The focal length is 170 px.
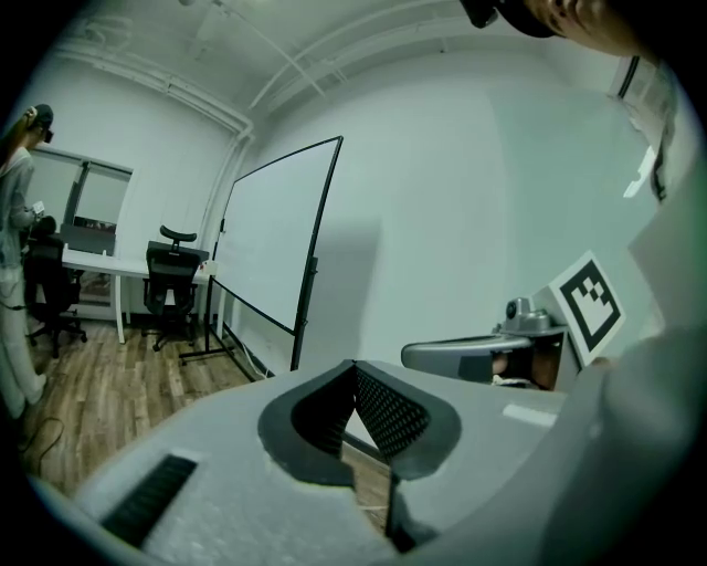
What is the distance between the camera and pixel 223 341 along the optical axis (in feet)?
5.326

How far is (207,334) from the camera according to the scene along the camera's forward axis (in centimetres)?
124.4

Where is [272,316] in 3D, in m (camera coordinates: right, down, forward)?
(-0.381, 0.164, 0.716)

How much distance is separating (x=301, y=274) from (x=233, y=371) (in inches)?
54.45

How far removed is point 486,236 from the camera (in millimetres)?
646

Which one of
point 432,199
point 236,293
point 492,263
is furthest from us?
point 236,293

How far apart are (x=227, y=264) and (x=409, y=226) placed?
125.5cm

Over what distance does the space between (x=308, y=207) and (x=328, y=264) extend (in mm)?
464

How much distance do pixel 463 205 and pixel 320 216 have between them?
0.694 m

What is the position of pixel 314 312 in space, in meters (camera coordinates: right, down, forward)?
(-0.275, 0.211, 1.102)

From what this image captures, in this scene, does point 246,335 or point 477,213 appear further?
point 246,335

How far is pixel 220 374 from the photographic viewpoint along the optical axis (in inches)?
44.52

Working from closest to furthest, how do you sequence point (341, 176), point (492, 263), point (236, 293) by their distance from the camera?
1. point (492, 263)
2. point (236, 293)
3. point (341, 176)

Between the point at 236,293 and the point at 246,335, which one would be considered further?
the point at 246,335

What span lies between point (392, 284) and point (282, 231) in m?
0.608

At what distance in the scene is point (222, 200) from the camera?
1929 millimetres

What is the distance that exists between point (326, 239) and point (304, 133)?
155.6cm

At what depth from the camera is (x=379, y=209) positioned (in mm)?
933

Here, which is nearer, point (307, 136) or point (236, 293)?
point (236, 293)

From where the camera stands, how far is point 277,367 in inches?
49.58

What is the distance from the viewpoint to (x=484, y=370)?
9.7 cm

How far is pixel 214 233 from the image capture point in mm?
1928

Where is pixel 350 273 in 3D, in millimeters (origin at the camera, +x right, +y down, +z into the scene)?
(-24, -46, 984)
